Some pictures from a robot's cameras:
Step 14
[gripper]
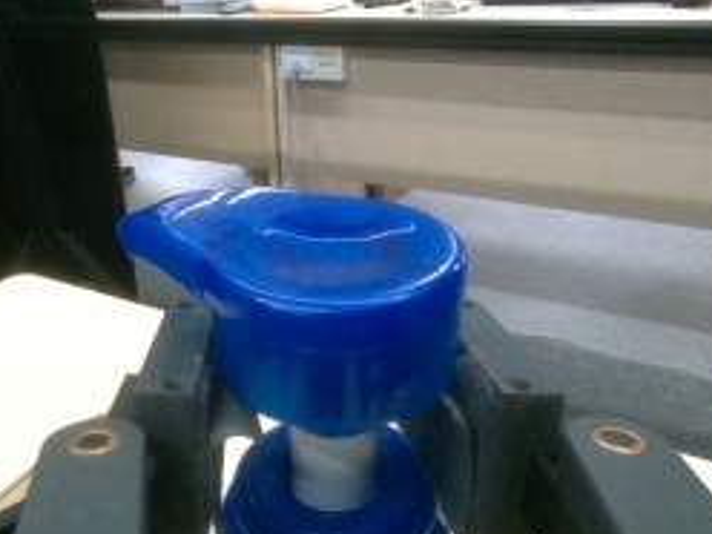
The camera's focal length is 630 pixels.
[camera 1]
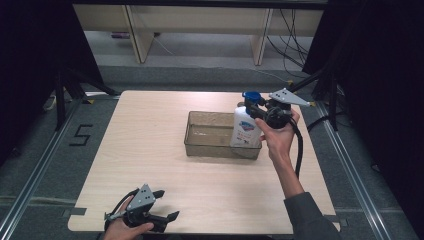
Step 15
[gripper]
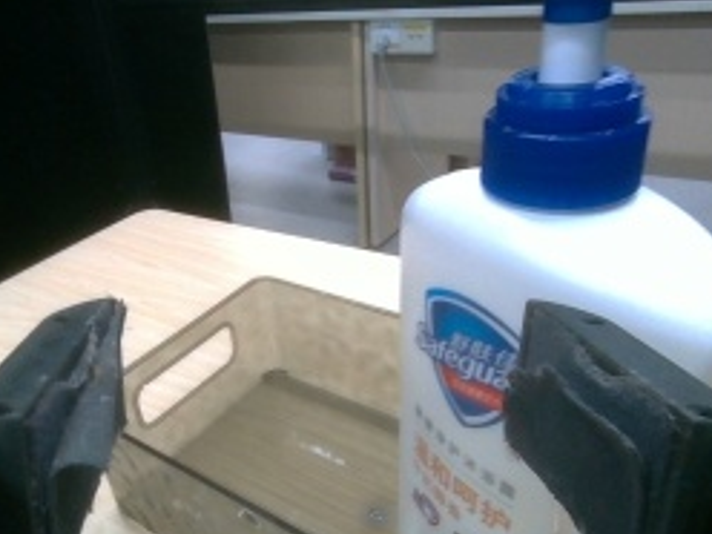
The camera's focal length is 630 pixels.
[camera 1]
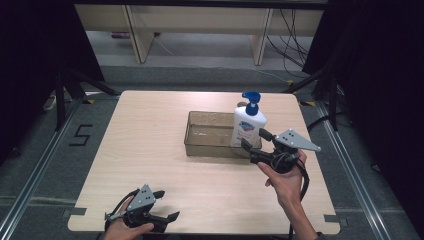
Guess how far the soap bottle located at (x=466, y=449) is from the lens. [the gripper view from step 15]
Its depth is about 0.6 feet.
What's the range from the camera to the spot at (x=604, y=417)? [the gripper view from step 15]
Somewhere near 0.3 feet.
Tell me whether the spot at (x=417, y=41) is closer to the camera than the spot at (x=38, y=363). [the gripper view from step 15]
no
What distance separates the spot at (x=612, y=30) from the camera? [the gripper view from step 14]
Close to 3.0 feet.
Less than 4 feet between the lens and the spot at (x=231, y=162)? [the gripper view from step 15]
no
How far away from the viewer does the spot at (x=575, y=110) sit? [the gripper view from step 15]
That's 0.5 feet.
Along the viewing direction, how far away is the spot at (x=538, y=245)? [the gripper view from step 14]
Its depth is about 6.6 feet.
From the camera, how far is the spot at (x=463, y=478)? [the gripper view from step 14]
I'd say 0.3 feet.
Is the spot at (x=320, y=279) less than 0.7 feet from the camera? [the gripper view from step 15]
no
